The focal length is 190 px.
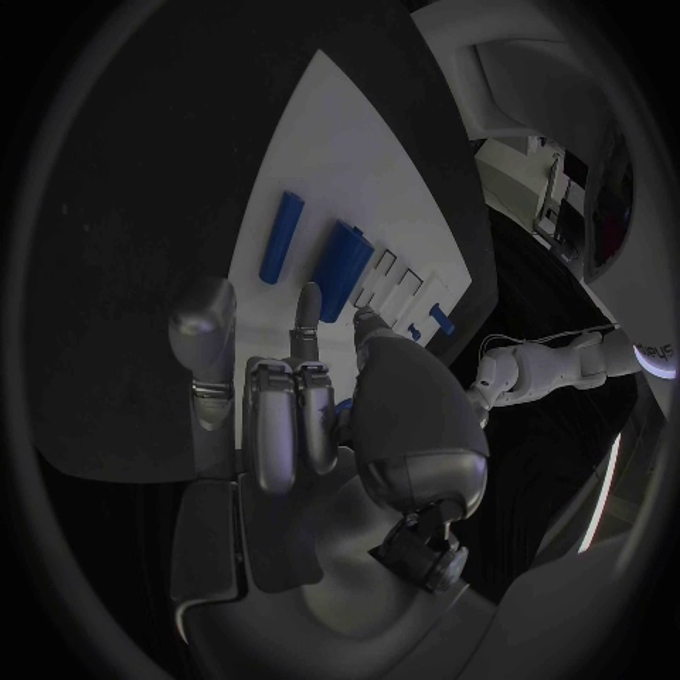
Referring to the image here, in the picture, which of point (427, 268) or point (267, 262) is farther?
point (427, 268)

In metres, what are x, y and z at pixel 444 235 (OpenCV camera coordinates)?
(0.139, -0.106, 0.207)

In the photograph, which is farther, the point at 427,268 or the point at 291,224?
the point at 427,268

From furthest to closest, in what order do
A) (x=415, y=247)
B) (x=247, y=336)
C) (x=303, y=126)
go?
(x=415, y=247)
(x=247, y=336)
(x=303, y=126)

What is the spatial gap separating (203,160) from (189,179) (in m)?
0.01

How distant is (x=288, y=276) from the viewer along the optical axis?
0.480 ft

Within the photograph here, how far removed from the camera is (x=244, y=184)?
0.313 feet

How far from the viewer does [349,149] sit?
0.11m

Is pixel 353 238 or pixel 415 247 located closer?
pixel 353 238

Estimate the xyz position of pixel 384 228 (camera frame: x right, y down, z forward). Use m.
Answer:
(0.045, -0.082, 0.162)

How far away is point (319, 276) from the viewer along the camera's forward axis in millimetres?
139

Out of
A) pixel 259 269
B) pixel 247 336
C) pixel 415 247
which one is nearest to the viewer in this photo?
pixel 259 269

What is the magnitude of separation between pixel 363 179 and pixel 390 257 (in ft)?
0.21

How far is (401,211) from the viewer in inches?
6.29

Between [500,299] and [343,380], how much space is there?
1.38 meters

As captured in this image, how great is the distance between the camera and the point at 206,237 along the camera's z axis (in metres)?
0.10

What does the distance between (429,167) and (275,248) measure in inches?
6.35

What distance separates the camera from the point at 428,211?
0.17 meters

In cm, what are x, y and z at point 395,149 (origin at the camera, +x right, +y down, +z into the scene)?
(5.0, -12.5, 12.2)

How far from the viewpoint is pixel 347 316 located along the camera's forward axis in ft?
0.69

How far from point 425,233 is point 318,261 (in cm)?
13.0

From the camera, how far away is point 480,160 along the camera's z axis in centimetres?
93.7

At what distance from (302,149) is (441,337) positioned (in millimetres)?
426
